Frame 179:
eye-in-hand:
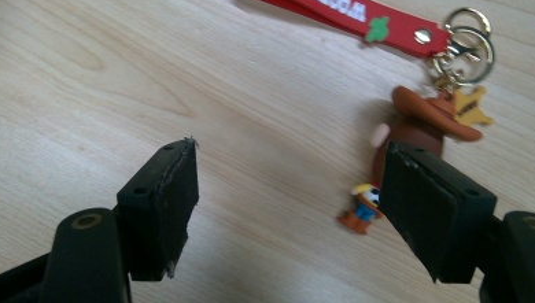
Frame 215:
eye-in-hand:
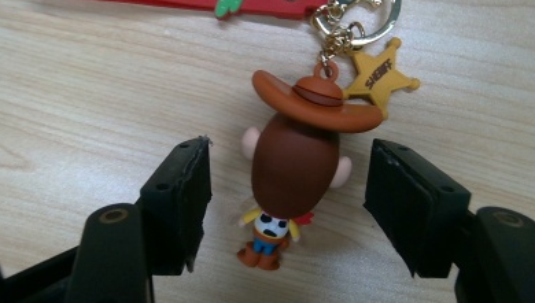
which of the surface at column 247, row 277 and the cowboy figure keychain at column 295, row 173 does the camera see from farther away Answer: the surface at column 247, row 277
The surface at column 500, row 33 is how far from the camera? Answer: around 109 millimetres
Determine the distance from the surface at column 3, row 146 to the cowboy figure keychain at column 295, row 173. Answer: around 114 millimetres
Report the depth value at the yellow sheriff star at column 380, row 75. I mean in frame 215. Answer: around 107 millimetres
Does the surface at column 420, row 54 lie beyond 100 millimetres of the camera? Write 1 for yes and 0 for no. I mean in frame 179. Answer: 1
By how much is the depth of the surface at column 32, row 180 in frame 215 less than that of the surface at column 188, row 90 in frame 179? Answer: 31 millimetres
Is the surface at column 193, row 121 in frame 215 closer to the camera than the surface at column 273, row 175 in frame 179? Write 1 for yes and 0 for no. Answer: 1
